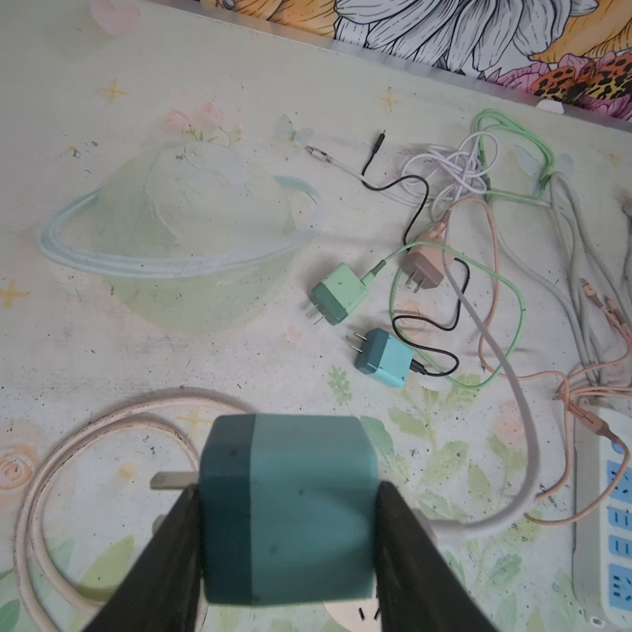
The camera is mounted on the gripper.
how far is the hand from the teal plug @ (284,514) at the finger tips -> Right now, the teal plug @ (284,514) is 1.4 cm from the gripper tips.
